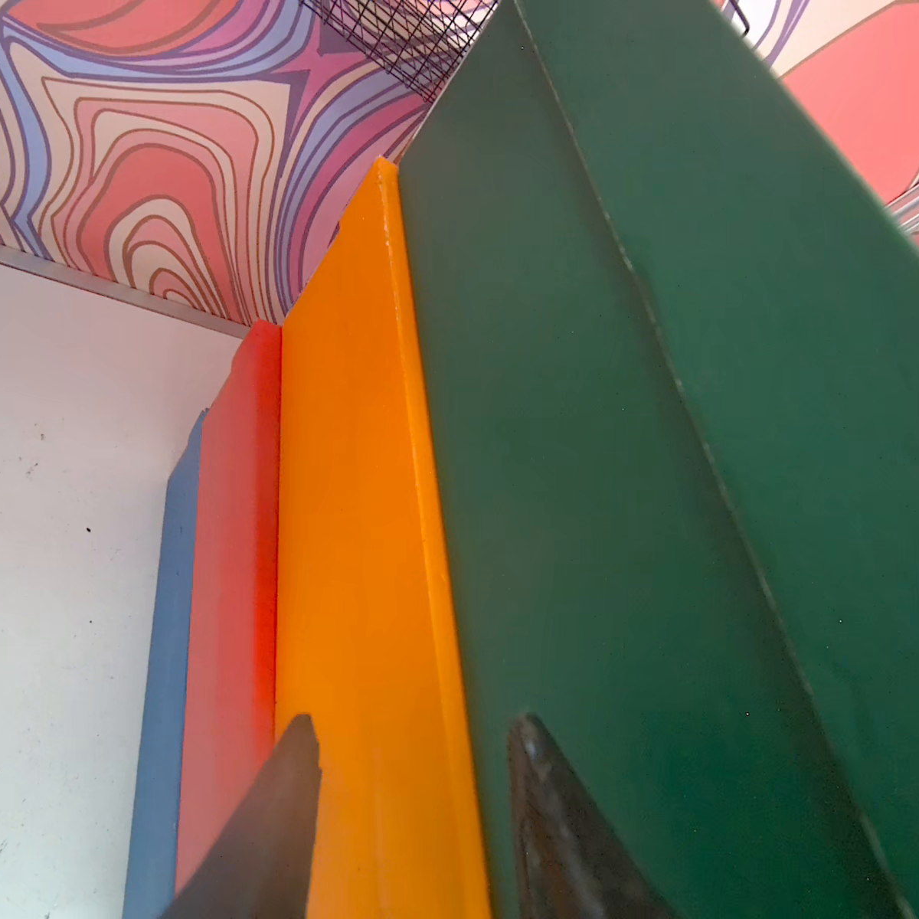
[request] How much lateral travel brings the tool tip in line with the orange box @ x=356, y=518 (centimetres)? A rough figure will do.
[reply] Looks like 2 centimetres to the left.
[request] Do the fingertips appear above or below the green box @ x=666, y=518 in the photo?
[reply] The fingertips appear below the green box @ x=666, y=518 in the photo.
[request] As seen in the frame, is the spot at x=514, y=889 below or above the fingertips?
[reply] The spot at x=514, y=889 appears below the fingertips in the frame.
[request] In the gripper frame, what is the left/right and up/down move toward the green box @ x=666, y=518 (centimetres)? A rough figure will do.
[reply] Move 5 centimetres to the right and 3 centimetres up.
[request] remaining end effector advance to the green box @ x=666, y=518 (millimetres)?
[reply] Estimated 25 millimetres.
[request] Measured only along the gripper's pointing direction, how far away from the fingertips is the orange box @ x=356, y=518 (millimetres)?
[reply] About 105 millimetres, forward only.
